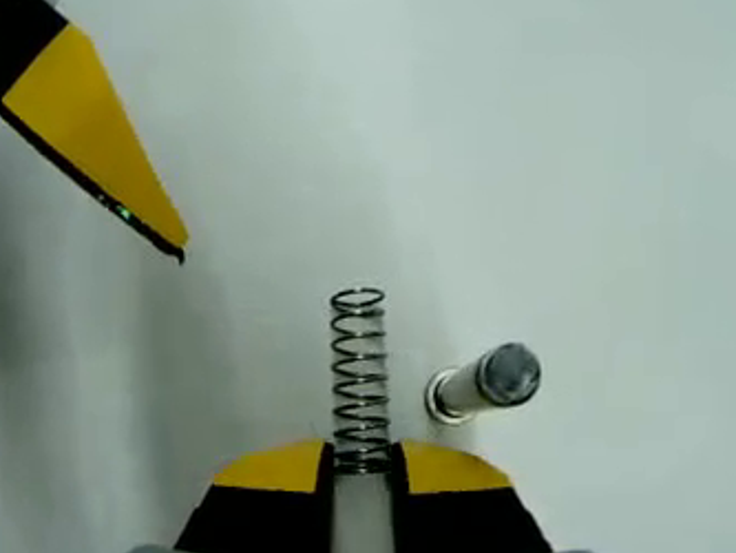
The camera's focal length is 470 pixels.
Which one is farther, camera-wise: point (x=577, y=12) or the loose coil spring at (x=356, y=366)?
point (x=577, y=12)

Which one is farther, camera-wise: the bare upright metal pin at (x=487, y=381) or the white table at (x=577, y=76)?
the white table

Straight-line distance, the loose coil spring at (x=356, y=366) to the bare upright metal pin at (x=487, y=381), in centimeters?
roughly 6 cm

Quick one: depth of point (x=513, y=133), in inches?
roughly 6 in

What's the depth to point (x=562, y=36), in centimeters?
roughly 18 cm

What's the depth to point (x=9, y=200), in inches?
roughly 6 in

